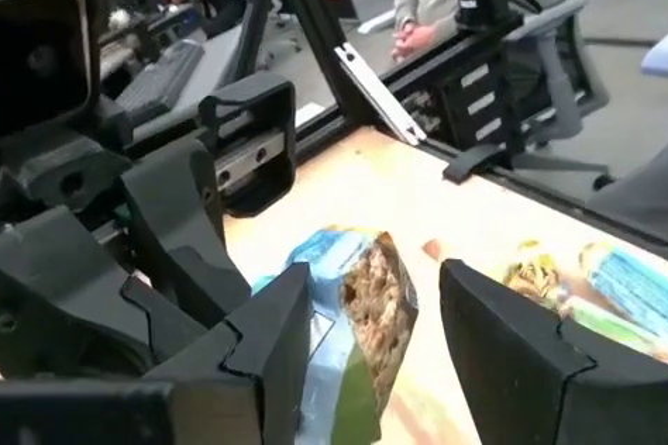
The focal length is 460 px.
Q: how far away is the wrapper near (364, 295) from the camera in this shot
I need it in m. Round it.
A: Its depth is about 0.11 m.
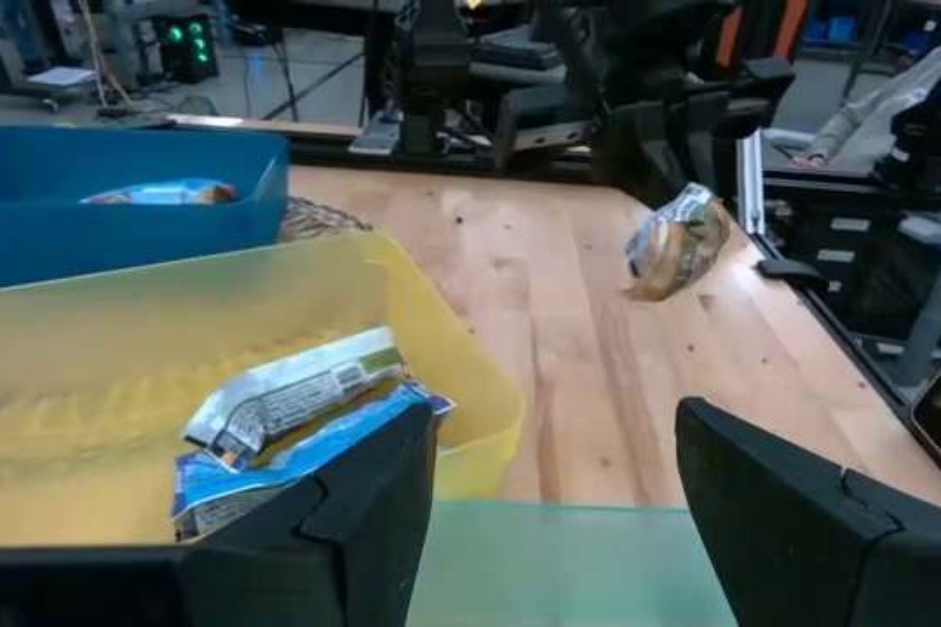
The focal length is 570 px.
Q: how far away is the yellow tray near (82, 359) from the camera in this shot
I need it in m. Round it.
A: Its depth is about 0.31 m.
